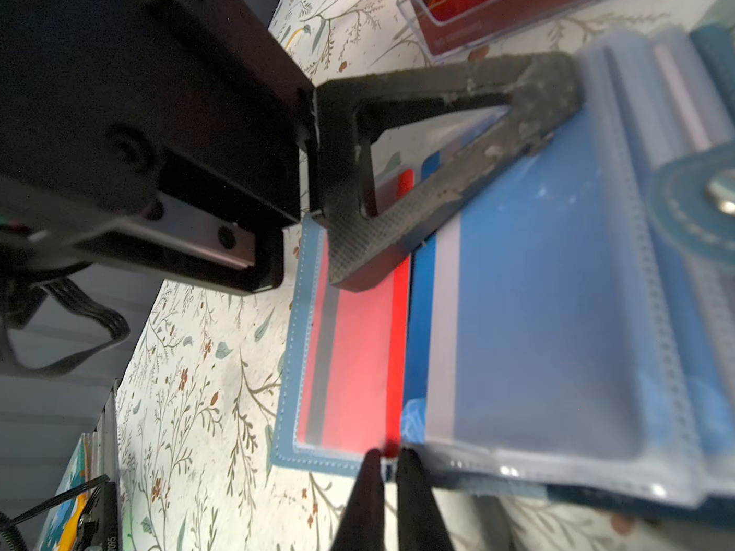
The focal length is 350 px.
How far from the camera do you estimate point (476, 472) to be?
0.08 metres

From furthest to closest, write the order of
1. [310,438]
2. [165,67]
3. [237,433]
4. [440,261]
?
[237,433]
[310,438]
[440,261]
[165,67]

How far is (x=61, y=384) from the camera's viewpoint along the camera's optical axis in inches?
20.70

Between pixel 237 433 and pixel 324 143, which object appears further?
pixel 237 433

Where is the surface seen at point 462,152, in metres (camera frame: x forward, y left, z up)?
(0.089, -0.025, 0.030)

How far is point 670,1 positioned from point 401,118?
0.274ft

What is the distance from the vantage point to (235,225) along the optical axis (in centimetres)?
9.9

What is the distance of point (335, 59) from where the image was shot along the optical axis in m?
0.28

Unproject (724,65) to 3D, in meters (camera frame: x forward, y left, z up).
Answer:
(0.074, -0.082, 0.045)

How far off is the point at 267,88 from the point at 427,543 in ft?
0.35

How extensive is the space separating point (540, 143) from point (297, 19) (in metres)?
0.44

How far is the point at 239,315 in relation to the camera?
0.885 ft

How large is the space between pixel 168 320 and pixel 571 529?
1.446 feet

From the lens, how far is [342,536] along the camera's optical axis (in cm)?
6.6

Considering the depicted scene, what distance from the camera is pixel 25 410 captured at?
50.9 centimetres

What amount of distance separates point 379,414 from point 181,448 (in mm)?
237

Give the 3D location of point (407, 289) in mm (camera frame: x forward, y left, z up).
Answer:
(106, -12, -4)

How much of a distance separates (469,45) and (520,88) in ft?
0.30

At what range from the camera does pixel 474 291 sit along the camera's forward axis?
0.287 feet

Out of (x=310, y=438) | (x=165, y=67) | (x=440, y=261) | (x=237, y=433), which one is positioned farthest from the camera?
(x=237, y=433)

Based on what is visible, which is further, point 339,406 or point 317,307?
point 317,307

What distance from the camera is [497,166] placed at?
0.282 ft
